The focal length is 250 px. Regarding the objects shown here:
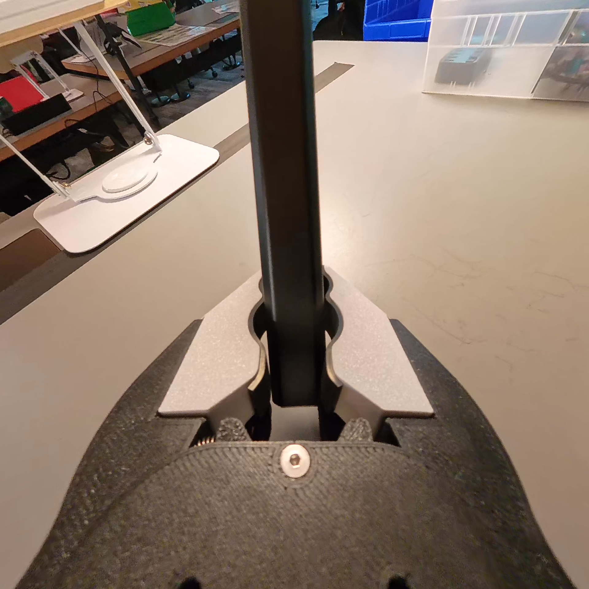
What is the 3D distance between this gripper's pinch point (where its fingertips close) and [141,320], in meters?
0.152

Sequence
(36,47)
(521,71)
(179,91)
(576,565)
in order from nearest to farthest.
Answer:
(576,565)
(521,71)
(36,47)
(179,91)

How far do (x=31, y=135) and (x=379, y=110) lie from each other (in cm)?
141.5

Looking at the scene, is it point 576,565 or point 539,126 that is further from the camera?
point 539,126

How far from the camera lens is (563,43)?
266 mm

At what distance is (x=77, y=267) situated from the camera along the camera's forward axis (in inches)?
10.46

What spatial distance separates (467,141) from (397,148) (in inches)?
3.08

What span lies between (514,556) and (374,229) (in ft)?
0.735

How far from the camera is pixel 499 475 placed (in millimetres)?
52

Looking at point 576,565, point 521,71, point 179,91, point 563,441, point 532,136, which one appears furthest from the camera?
point 179,91

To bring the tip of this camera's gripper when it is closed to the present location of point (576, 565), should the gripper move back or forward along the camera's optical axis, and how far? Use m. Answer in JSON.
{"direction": "back", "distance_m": 0.044}

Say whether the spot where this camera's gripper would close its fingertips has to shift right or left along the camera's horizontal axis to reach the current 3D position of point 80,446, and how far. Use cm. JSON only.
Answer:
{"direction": "left", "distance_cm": 14.4}

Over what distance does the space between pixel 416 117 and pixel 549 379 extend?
343mm

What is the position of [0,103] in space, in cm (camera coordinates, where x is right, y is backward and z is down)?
(-123.8, -104.1, -80.5)

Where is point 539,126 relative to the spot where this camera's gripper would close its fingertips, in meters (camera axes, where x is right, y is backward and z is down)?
(0.279, -0.130, -0.176)

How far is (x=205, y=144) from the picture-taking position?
1.240ft

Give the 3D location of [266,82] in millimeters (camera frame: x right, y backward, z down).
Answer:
(-9, -77, -66)

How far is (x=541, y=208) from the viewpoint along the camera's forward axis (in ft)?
0.719

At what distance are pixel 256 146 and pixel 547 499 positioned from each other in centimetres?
20.6

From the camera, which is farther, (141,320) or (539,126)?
(539,126)

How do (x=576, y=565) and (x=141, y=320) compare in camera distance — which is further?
(x=141, y=320)

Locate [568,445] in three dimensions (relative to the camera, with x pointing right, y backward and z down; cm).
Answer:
(14.5, -13.1, 8.0)

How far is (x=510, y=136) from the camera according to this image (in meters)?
0.280

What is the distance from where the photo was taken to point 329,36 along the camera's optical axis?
1805 millimetres

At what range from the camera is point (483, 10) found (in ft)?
0.907

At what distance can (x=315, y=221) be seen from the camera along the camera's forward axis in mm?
88

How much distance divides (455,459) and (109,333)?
9.84 inches
